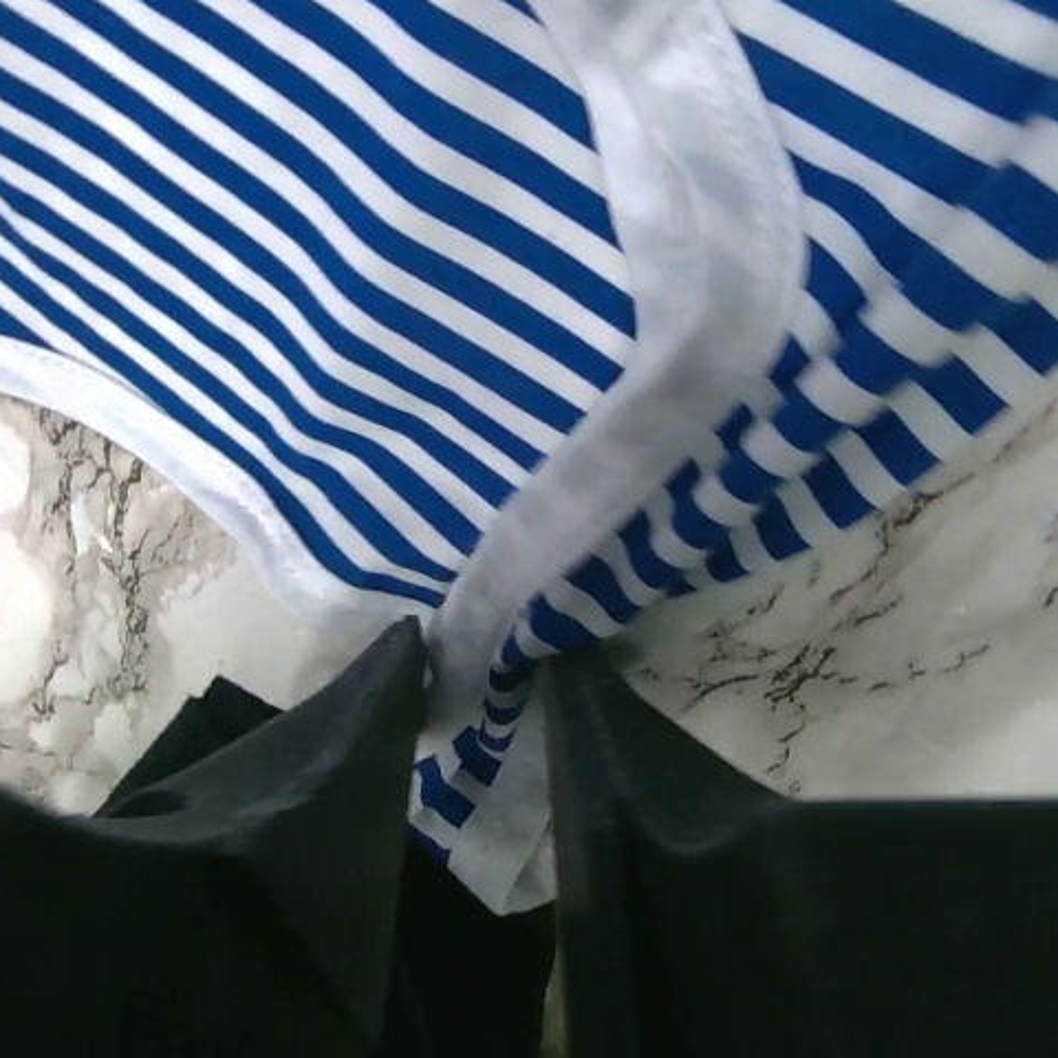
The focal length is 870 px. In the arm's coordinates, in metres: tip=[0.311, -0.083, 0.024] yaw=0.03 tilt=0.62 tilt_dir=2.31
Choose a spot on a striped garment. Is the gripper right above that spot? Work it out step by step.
Striped garment: pixel (536, 318)
Going straight down, the gripper lands at: (489, 648)
Gap right in the image ~ 0.007 m
Gap up in the image ~ 0.055 m
Image right, in the arm's axes = (cos(yaw), sin(yaw)) = (cos(0.03), sin(0.03)) = (1.000, 0.030)
Image up, in the arm's axes = (-sin(yaw), cos(yaw)) = (-0.030, 1.000)
Move = gap right * image right + gap up * image up = 0.007 * (1.000, 0.030) + 0.055 * (-0.030, 1.000) = (0.005, 0.055) m
New position = tip + move = (0.311, -0.083) + (0.005, 0.055) = (0.316, -0.028) m
Length of the move = sqrt(0.005**2 + 0.055**2) = 0.055 m
Lined up (within 0.02 m)? 0.055 >= 0.02, so no
